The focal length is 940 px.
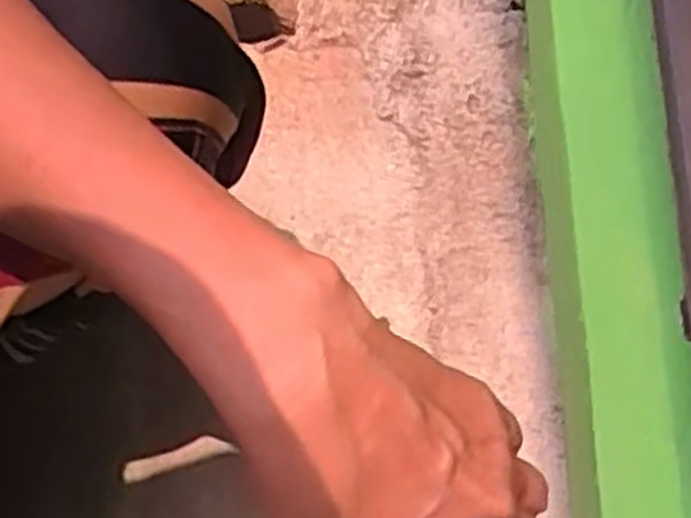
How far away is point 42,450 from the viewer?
626mm

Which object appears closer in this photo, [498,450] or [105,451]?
[498,450]

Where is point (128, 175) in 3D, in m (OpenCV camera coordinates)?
(-0.060, -0.023, 0.263)

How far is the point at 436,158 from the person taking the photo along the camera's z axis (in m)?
0.654

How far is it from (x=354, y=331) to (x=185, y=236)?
52 millimetres

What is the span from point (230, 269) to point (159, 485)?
0.415 m

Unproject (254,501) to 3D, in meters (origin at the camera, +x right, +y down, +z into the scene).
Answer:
(-0.060, 0.159, 0.618)

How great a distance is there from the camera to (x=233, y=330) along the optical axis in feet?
0.797

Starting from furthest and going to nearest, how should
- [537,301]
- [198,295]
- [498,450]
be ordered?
[537,301] > [498,450] > [198,295]

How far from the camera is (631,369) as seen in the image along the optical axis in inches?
22.09

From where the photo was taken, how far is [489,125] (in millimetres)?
654

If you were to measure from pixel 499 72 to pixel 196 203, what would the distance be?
432mm

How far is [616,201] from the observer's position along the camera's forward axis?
0.562m

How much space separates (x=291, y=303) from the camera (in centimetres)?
24.7

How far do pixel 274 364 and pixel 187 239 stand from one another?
4.3cm

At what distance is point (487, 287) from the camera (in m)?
0.622

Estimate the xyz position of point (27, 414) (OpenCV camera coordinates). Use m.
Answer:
(-0.210, 0.103, 0.624)

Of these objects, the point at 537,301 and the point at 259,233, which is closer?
the point at 259,233

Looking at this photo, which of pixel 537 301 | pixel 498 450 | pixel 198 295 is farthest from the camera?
pixel 537 301

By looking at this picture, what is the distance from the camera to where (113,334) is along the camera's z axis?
0.627 metres

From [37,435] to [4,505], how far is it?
50 mm

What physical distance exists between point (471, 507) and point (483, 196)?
389 millimetres

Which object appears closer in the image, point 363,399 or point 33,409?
point 363,399
